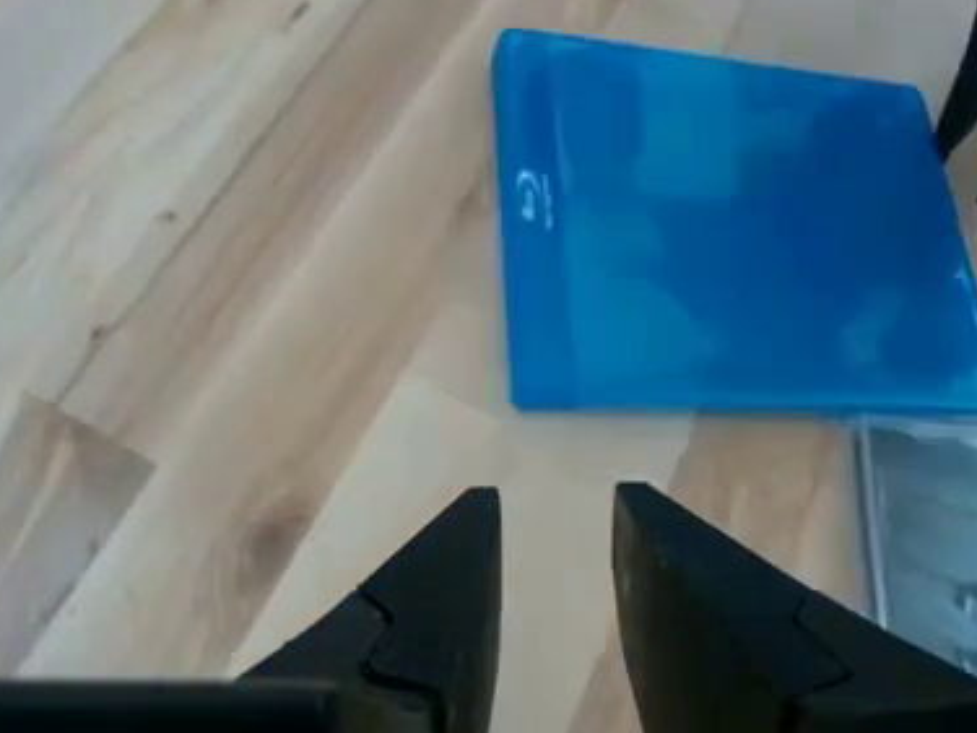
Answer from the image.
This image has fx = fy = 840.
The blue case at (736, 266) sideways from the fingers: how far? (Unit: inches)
right 2.9 inches
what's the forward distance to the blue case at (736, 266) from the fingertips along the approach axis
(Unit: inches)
7.1 inches
